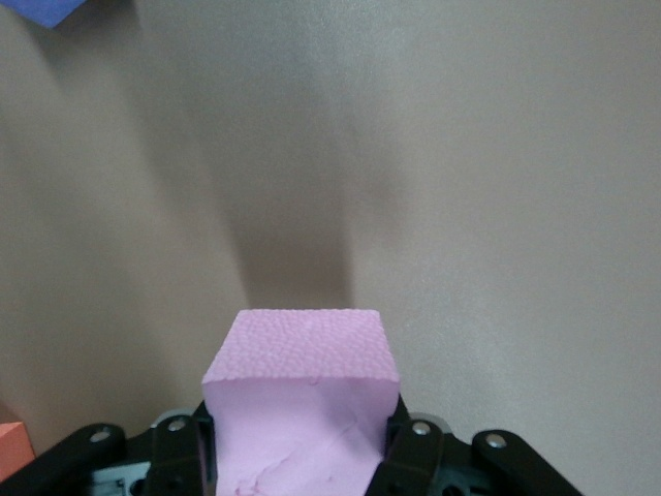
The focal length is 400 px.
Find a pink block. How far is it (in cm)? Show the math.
Position in the image: (302, 382)
Endpoints: (207, 403), (396, 403)
Apparent size = 396 − 207 = 189 px
Real size ≈ 5.7 cm
Depth = focal length × real size ÷ apparent size = 400 × 5.7 ÷ 189 = 12.1 cm
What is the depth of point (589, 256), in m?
0.223
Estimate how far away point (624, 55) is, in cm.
20.2
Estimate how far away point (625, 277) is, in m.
0.223
